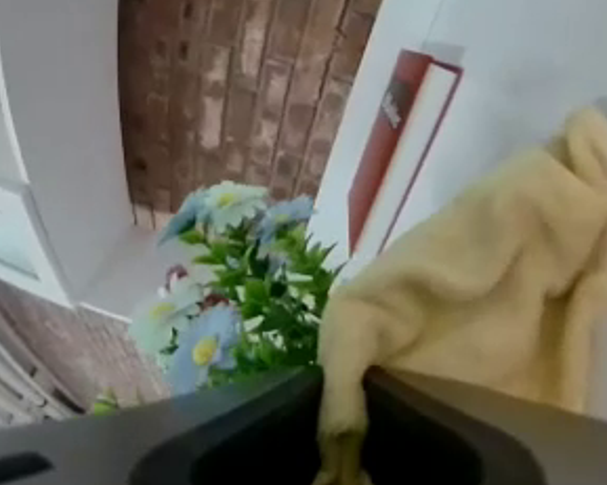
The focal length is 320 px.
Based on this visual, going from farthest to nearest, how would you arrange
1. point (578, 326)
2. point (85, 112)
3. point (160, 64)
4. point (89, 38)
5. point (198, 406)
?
point (160, 64) > point (85, 112) > point (89, 38) > point (578, 326) > point (198, 406)

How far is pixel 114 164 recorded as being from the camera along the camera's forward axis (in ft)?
2.01

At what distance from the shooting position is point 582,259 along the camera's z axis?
107 mm

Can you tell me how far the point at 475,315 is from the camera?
113 mm

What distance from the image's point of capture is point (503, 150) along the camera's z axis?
0.594 ft

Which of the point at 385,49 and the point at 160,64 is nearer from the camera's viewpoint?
the point at 385,49

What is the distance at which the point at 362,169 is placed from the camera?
1.504 feet

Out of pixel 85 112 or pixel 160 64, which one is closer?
pixel 85 112

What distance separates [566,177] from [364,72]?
1.366 ft

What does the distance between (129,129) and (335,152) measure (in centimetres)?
48.0

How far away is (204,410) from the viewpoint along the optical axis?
7.6cm

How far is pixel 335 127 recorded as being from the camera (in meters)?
0.60

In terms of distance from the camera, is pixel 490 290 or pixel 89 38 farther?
pixel 89 38

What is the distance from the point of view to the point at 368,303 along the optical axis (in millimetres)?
112

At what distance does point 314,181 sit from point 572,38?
23.19 inches

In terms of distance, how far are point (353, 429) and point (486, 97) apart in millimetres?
246

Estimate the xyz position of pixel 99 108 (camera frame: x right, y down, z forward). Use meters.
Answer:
(-0.372, -0.232, 0.501)

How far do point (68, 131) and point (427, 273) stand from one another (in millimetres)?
573

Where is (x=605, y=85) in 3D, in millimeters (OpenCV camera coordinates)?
(141, -72, 100)

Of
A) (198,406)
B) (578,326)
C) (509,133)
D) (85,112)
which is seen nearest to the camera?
(198,406)

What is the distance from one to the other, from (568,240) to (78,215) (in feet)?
2.25

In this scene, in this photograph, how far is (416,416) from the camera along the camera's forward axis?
75 mm

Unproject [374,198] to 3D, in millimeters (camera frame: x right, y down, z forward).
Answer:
(81, -50, 354)
